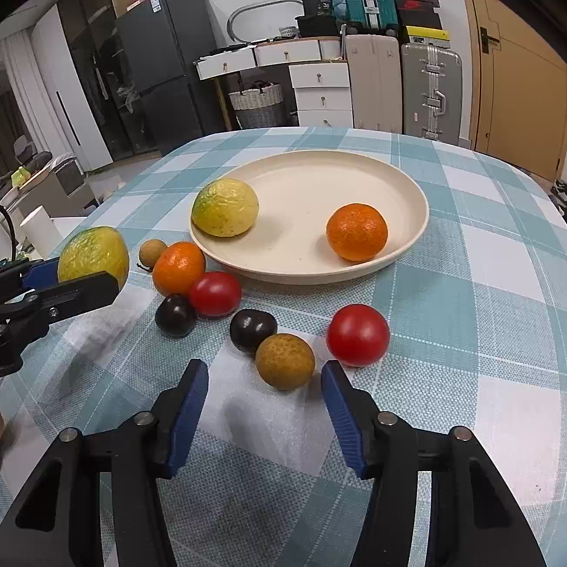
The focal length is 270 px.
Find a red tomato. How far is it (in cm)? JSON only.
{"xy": [358, 331], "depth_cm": 12.9}
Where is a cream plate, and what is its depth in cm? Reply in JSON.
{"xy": [300, 188], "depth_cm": 27.5}
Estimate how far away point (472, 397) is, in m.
0.115
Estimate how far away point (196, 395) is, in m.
0.098
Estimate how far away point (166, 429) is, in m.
0.071
